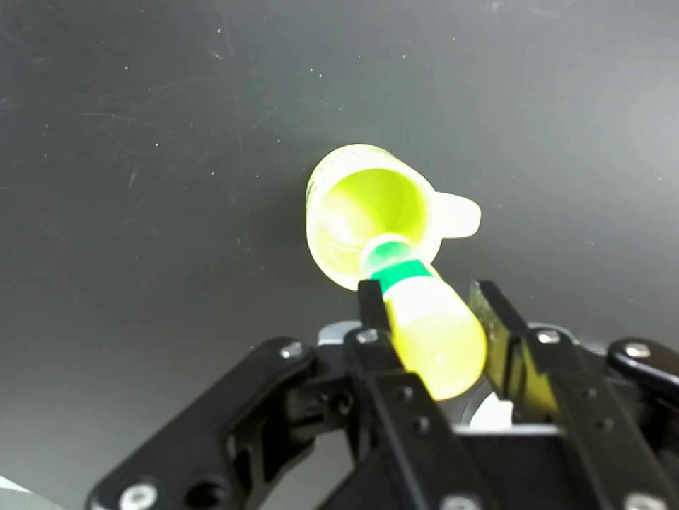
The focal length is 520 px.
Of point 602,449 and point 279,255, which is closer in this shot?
point 602,449

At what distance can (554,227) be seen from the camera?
1.444 feet

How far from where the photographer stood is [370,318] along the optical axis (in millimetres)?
141

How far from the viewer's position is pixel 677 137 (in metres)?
0.423

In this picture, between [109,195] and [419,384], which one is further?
[109,195]

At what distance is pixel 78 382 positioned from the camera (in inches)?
17.86

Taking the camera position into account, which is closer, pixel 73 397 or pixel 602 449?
pixel 602 449

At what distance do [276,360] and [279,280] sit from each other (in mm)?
323

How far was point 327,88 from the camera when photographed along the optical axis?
0.390 meters

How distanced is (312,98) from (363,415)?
32.5 cm

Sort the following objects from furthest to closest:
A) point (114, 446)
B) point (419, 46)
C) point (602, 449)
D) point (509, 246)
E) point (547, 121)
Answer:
point (114, 446) > point (509, 246) > point (547, 121) > point (419, 46) > point (602, 449)

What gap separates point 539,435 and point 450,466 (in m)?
0.029

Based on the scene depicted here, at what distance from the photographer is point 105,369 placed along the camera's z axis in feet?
1.480

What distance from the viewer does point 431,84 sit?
39.5 cm

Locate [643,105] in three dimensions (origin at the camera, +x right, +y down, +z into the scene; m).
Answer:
(0.240, -0.118, 0.412)

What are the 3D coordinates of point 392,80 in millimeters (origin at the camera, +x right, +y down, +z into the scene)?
(40, -131, 392)

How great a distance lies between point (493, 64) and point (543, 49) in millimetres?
39

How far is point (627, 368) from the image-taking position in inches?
4.61

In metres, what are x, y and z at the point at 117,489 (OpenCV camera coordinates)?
(-0.034, 0.036, 0.080)

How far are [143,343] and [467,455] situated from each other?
415 mm

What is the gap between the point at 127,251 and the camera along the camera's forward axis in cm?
41.9

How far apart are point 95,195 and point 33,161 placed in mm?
50

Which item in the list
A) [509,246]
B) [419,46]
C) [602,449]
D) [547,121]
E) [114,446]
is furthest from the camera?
[114,446]
